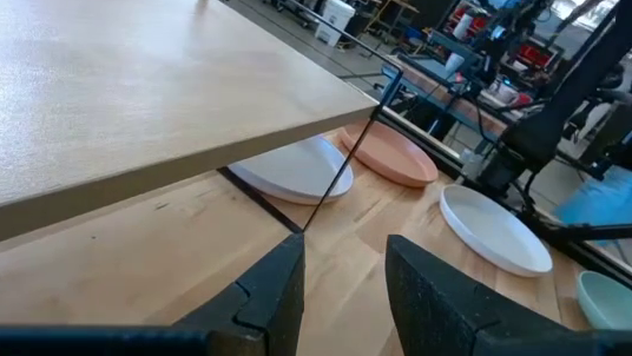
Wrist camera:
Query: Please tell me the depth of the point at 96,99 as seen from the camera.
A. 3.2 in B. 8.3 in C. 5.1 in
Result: C
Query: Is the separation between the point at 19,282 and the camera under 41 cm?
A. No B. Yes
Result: B
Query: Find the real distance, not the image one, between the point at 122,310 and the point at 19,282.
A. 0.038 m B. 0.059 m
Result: B
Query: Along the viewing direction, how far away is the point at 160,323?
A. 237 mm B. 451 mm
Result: A
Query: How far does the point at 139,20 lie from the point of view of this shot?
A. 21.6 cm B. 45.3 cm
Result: A
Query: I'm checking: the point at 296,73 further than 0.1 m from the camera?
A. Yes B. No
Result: A
